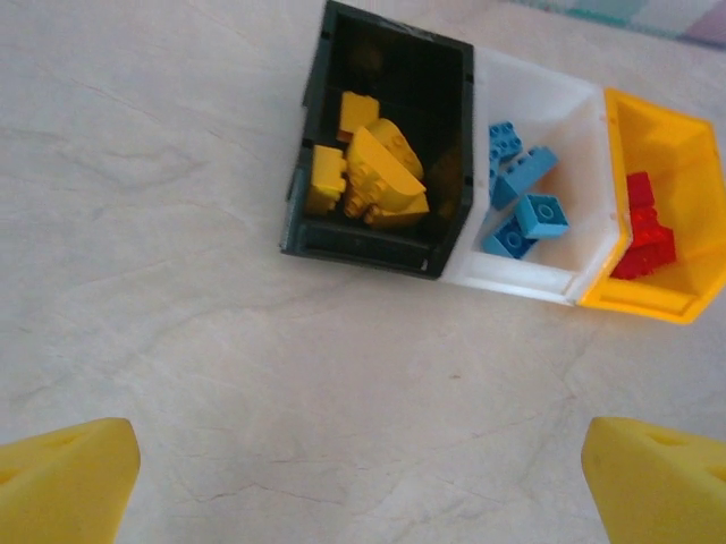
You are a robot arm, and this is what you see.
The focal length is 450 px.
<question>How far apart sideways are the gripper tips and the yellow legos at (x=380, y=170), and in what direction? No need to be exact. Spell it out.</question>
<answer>Right: sixteen millimetres</answer>
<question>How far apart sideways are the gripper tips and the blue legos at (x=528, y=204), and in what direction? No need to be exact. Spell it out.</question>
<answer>Right: one hundred thirty-five millimetres</answer>
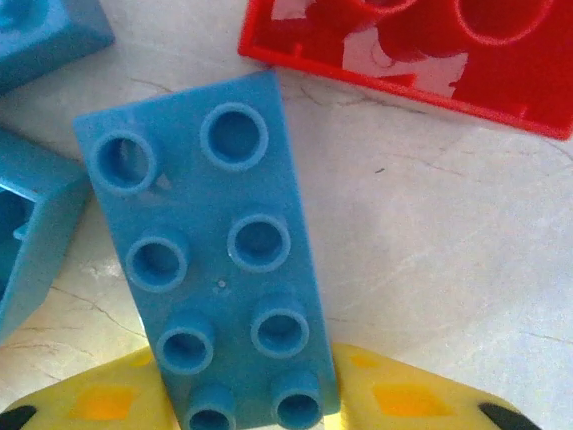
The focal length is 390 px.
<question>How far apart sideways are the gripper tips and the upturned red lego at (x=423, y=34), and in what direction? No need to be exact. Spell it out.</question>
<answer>Right: twenty-five millimetres</answer>
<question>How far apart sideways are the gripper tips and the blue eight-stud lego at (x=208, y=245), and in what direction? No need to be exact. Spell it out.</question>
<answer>Left: eight millimetres</answer>
